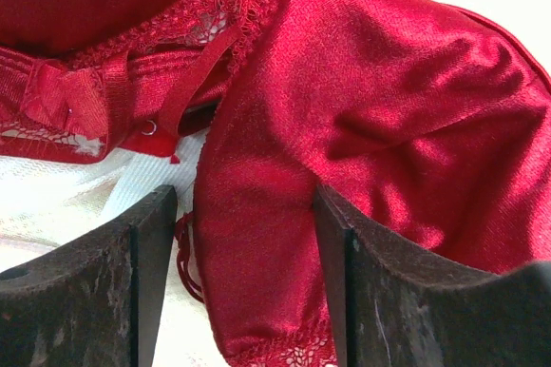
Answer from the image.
Q1. What is the projected distance from the fingertips to the bra @ column 72, row 34 along the approach direction in centimetres?
A1. 1.0 cm

Q2. How far left or right should I steer the arm to line up with the bra @ column 72, row 34 in centimetres?
A2. 4.3 cm left

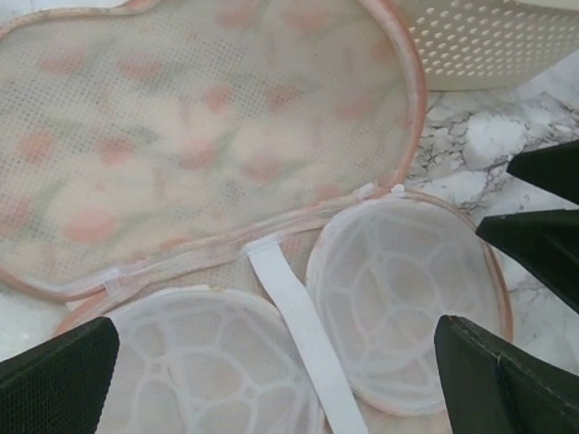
Q3. What is the projected distance from the fingertips to the bra @ column 171, row 137 along the approach direction in centimetres?
A3. 20.7 cm

Q4. How far left or right should I steer the arm to line up with the bra @ column 171, row 137 in centimetres?
A4. 7.7 cm left

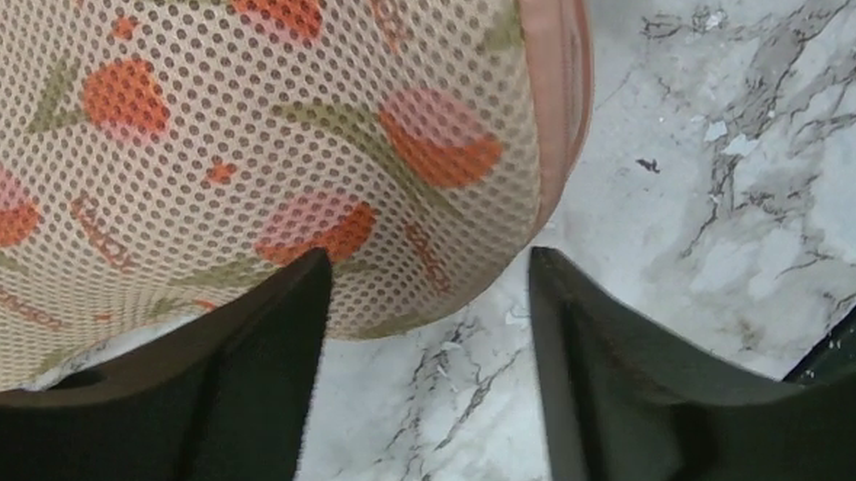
Q5. What is the projected distance from the fingertips to the peach laundry bag @ column 215, row 37 along the approach direction in centimetres?
A5. 2.8 cm

Q6. How far left or right should I steer the arm to line up with the peach laundry bag @ column 215, row 37 in centimetres?
A6. 4.4 cm left

